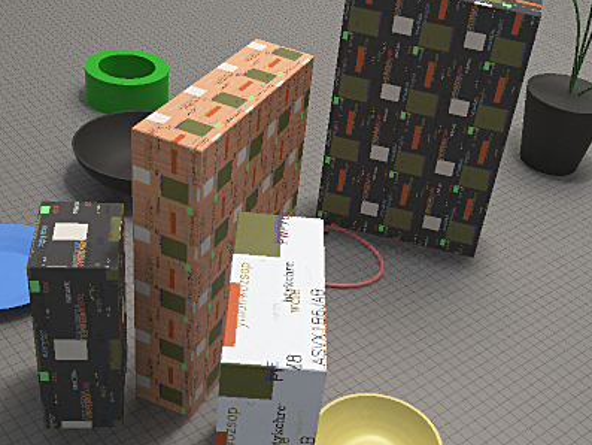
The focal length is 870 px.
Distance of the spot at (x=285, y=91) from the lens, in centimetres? 73.2 cm
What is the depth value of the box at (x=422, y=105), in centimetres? 92.8 cm
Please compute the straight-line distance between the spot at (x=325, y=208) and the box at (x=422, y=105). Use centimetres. 17.8 cm
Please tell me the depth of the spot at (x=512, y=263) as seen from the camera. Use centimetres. 101.3 cm
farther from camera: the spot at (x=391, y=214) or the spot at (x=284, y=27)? The spot at (x=284, y=27)
